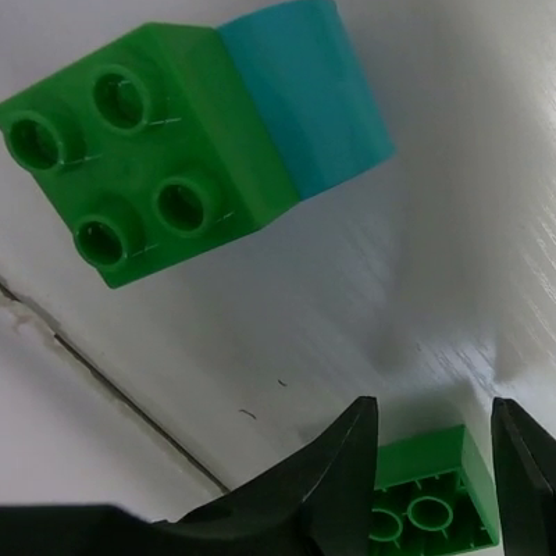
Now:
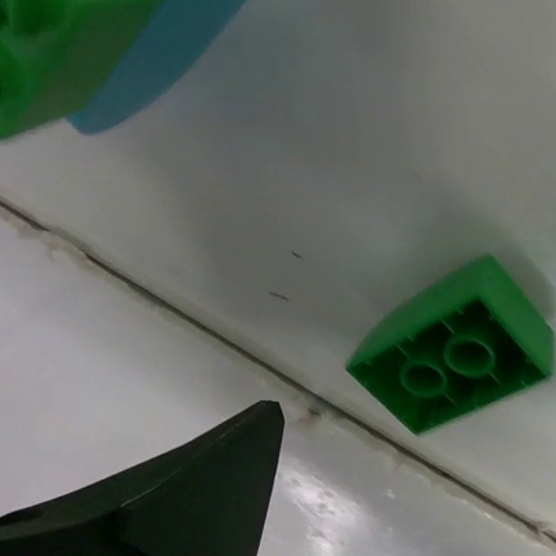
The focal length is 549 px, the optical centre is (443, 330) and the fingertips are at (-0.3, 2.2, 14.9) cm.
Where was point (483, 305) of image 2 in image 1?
[457, 475]
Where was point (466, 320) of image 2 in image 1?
[437, 483]
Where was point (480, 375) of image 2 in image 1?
[433, 530]
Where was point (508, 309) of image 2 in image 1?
[475, 482]
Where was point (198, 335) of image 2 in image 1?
[150, 434]
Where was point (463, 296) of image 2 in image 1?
[441, 466]
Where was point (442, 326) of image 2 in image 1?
[413, 485]
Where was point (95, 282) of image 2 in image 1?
[58, 364]
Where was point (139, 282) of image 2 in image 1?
[103, 372]
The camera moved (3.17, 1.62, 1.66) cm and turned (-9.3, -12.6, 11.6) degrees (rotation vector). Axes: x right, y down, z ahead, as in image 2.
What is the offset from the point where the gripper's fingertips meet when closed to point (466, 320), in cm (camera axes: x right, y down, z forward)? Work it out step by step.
Match in image 1: (437, 483)
Lens distortion: small
With the camera's turn undone = (437, 483) rotated by (9.3, 12.6, -11.6) degrees = (579, 379)
Disparity in x = 579 - 466 = 113 px
Pixels from centre = 579 - 443 = 136 px
Depth = (focal length × move right - pixels from centre × move ahead) / disparity = (549 × 3.17 - 136 × 1.66) / 113 = (1740.33 - 225.76) / 113 = 1514.57 / 113 = 13.4 cm
Right of the camera = (x - centre x) × depth / focal length = (466 - 443) × 13.4 / 549 = 0.6 cm
Down from the camera = (y - centre y) × depth / focal length = (320 - 330) × 13.4 / 549 = -0.2 cm
From the fingertips = (right, down, depth) - fingertips = (0.6, -0.2, 13.4) - (-0.3, 2.2, 14.9) = (0.9, -2.4, -1.5) cm
Would closing now pinch that exact spot? no
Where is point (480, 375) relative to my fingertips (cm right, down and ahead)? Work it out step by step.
Match in image 1: (433, 530)
Lens distortion: small
With the camera's turn undone = (433, 530) rotated by (9.3, 12.6, -11.6) degrees = (584, 424)
Disparity in x = 584 - 480 = 104 px
Pixels from centre = 584 - 443 = 141 px
Depth = (focal length × move right - pixels from centre × move ahead) / disparity = (549 × 3.17 - 141 × 1.66) / 104 = (1740.33 - 234.06) / 104 = 1506.27 / 104 = 14.5 cm
Right of the camera = (x - centre x) × depth / focal length = (480 - 443) × 14.5 / 549 = 1.0 cm
Down from the camera = (y - centre y) × depth / focal length = (375 - 330) × 14.5 / 549 = 1.2 cm
From the fingertips = (right, down, depth) - fingertips = (1.0, 1.2, 14.5) - (-0.3, 2.2, 14.9) = (1.3, -1.0, -0.4) cm
Would closing now pinch that exact spot? yes
